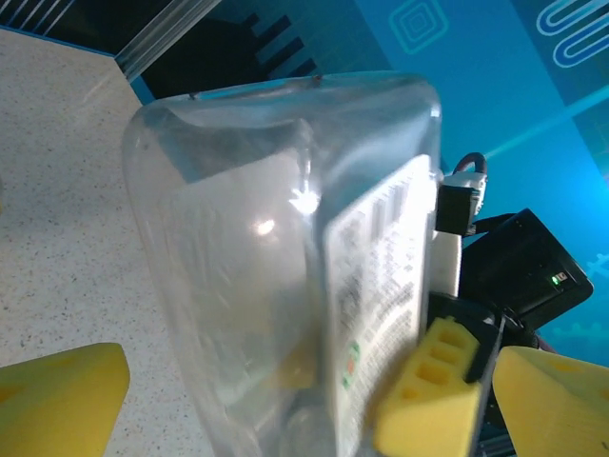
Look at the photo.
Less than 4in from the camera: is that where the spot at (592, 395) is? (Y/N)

Y

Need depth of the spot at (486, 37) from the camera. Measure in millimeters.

560mm

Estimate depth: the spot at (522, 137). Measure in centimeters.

57.6cm

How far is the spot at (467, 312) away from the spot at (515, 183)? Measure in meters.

0.518m

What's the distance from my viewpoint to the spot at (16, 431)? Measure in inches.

2.4in

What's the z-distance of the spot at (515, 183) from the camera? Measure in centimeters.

59.6cm

